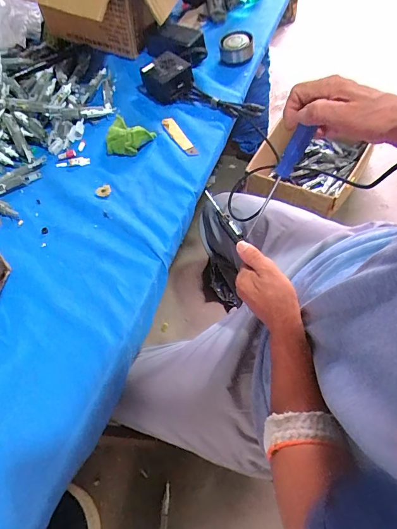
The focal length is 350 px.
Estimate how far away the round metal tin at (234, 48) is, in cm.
70.8
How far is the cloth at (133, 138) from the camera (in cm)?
63.7
